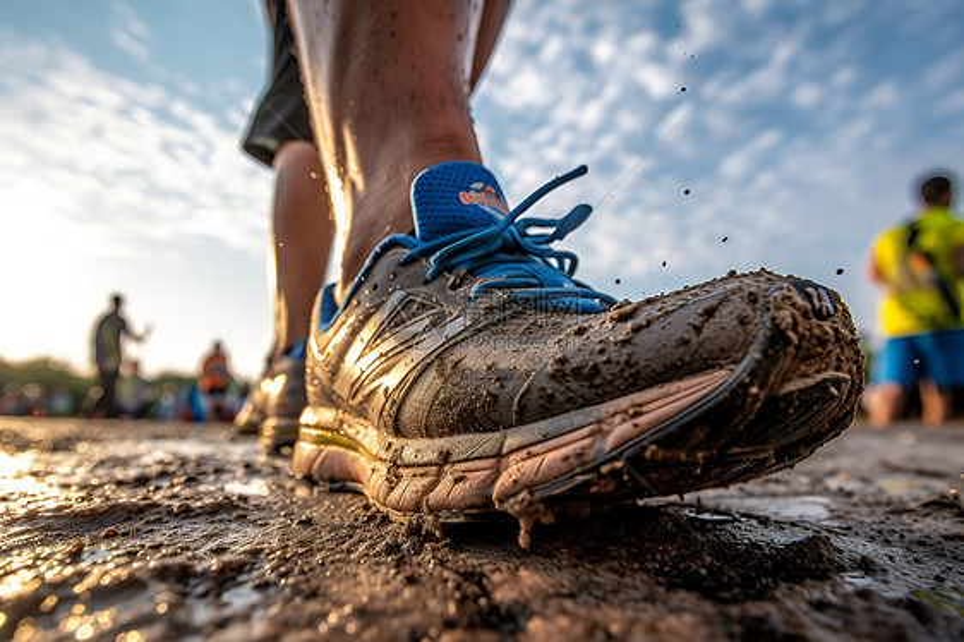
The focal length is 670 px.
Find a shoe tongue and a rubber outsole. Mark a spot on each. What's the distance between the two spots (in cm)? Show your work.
Shoe tongue: pixel (455, 199), depth ≈ 42.2 cm
Rubber outsole: pixel (608, 442), depth ≈ 28.1 cm
Offset across the image ≈ 14.5 cm
Depth offset = 42.2 − 28.1 = 14.1 cm
Distance = √(offset across the image² + depth offset²) = √(14.5² + 14.1²) = 20.2 cm
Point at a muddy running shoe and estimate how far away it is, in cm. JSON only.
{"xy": [556, 369], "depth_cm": 31.7}
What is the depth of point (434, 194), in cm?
41.8
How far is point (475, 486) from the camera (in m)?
0.312
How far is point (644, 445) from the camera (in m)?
0.273
